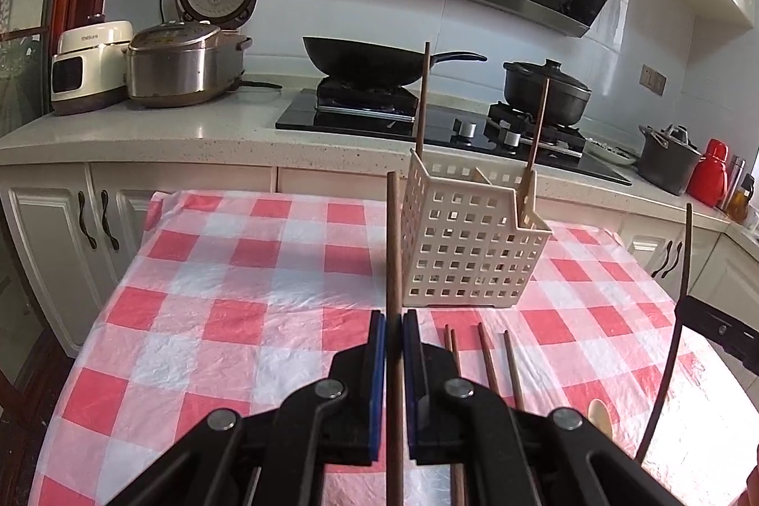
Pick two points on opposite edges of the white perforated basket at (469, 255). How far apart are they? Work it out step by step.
Real span: about 16.2 cm
Edges: (476, 157), (476, 305)
Span in the image = 305 - 157 = 148 px
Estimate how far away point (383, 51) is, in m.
0.594
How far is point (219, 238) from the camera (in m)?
0.403
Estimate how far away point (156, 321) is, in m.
0.269
